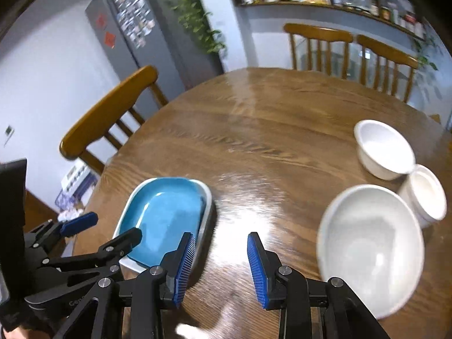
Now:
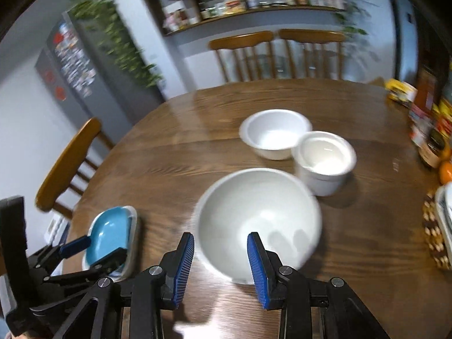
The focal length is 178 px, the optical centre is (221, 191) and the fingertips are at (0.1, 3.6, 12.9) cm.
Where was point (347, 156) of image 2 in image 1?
[442, 201]
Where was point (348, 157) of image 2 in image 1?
[442, 203]
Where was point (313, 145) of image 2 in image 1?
[416, 178]
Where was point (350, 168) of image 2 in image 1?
[444, 215]
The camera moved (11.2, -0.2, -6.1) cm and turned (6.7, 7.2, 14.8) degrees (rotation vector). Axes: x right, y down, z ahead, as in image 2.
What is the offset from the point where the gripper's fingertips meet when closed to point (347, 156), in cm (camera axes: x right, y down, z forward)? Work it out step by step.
Same point in image 1: (442, 201)
Lens distortion: too large to triangulate
Depth ~ 19.0 cm
Right of the camera ~ 16.8 cm
Down from the camera ~ -4.6 cm
From the fingertips = (right, down, depth) - fingertips = (16.8, -4.6, 19.0) - (0.1, 3.6, 12.9) = (16.7, -8.2, 6.1) cm
If I closed now, would that point be between the fingertips? no
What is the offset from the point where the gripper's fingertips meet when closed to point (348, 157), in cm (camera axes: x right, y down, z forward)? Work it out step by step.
Same point in image 1: (442, 203)
Lens distortion: too large to triangulate
Depth ~ 18.8 cm
Right of the camera ~ 16.7 cm
Down from the camera ~ -4.4 cm
From the fingertips = (right, down, depth) - fingertips = (16.7, -4.4, 18.8) - (0.1, 3.6, 12.9) = (16.6, -8.0, 5.9) cm
If I closed now, would that point be between the fingertips? no
